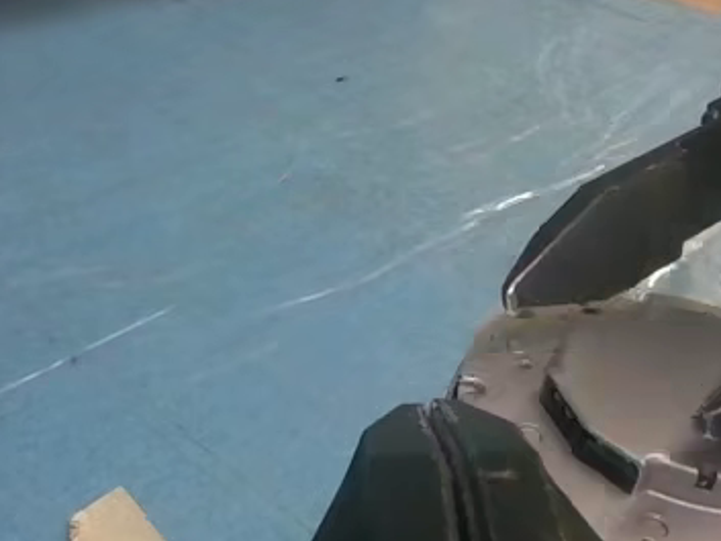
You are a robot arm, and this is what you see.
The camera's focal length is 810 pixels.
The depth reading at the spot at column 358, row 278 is 26.6 cm.
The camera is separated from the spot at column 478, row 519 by 7.0 cm.
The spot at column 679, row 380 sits 14.5 cm from the camera.
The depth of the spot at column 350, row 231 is 28.9 cm.
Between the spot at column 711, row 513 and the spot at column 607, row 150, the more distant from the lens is the spot at column 607, row 150.
